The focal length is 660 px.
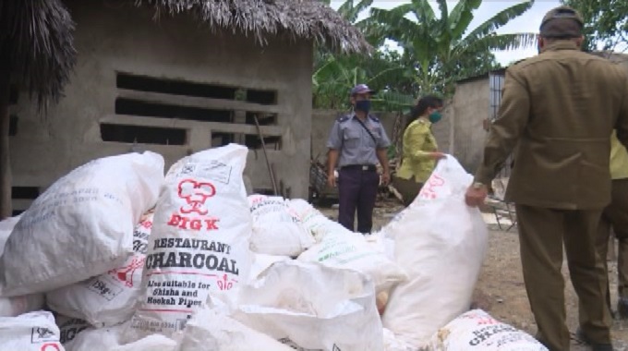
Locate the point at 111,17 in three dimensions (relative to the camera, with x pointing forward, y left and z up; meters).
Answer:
(5.62, 1.72, 1.34)

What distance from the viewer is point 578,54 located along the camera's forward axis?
2988 millimetres

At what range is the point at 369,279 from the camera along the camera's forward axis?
7.61ft

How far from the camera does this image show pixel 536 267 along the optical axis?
9.66 ft

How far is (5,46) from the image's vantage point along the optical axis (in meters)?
4.28

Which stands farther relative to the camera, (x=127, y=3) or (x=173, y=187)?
(x=127, y=3)

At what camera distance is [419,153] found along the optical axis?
17.9 ft

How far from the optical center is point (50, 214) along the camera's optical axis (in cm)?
261

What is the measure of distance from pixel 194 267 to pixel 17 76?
284 centimetres

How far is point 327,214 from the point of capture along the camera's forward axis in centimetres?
969

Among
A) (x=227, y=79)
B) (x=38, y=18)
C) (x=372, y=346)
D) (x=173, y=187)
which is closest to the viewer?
(x=372, y=346)

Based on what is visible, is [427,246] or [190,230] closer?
[190,230]

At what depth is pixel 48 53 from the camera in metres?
4.08

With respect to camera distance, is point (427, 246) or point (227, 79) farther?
point (227, 79)

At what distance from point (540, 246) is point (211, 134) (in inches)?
162

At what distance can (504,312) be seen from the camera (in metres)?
3.96

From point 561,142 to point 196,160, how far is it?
1.61 m

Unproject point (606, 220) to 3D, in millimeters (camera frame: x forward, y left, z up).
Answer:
(3645, -1605, -246)

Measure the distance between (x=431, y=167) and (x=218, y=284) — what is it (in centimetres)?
337

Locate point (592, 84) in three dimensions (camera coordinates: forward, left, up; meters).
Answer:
(2.94, -1.23, 0.40)

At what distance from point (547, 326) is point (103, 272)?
190 centimetres

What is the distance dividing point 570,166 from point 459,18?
42.5 ft

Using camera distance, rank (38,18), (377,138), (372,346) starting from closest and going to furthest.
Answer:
(372,346) < (38,18) < (377,138)
